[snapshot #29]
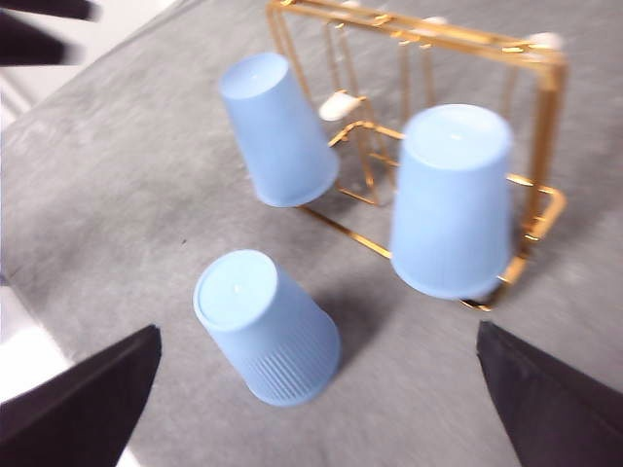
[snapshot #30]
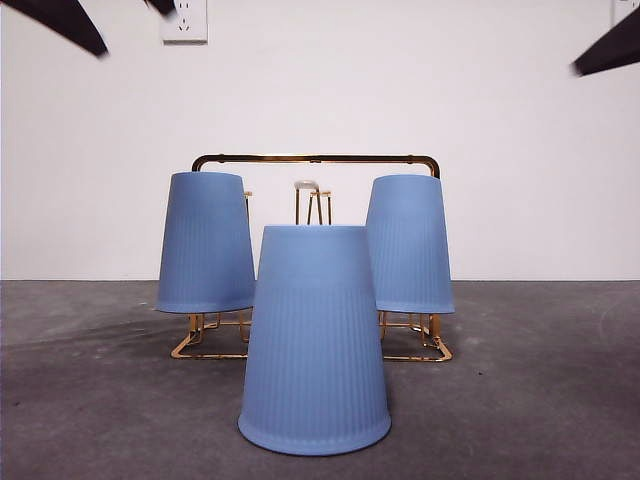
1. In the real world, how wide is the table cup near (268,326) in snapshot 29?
about 0.067 metres
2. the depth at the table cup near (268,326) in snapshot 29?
about 0.259 metres
